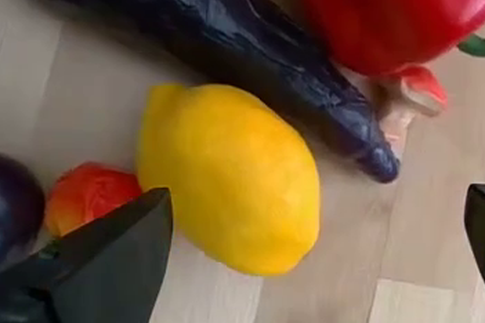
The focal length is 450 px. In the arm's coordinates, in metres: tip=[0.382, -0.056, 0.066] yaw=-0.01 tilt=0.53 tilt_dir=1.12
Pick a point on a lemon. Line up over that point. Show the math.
Lemon: pixel (230, 175)
Where the gripper would land: (284, 207)
Gap right in the picture ≈ -0.017 m
Gap up in the picture ≈ 0.010 m
Picture right, in the arm's axes = (cos(yaw), sin(yaw)) = (cos(-0.01), sin(-0.01)) = (1.000, -0.010)
Picture up, in the arm's axes = (-sin(yaw), cos(yaw)) = (0.010, 1.000)
Move = gap right * picture right + gap up * picture up = -0.017 * (1.000, -0.010) + 0.010 * (0.010, 1.000) = (-0.017, 0.010) m
New position = tip + move = (0.382, -0.056) + (-0.017, 0.010) = (0.365, -0.046) m
Length of the move = sqrt((-0.017)^2 + 0.010^2) = 0.01972 m
Already lined up (within 0.02 m)? 0.01972 < 0.02, so yes
